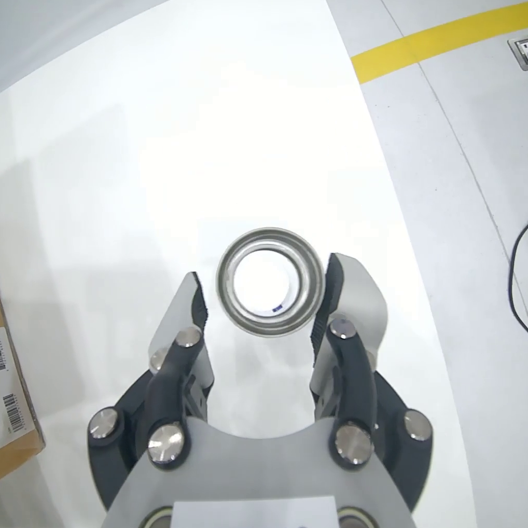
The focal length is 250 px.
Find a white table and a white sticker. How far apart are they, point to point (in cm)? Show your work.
White table: pixel (154, 144), depth ≈ 20.7 cm
White sticker: pixel (255, 515), depth ≈ 4.7 cm
Difference in the image plane ≈ 17.9 cm
Depth difference = 20.7 − 4.7 = 16.0 cm
Total distance = √(difference in the image plane² + depth difference²) = √(17.9² + 16.0²) = 24.0 cm
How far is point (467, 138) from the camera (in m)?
0.689
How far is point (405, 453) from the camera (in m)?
0.062
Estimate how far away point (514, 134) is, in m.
0.680
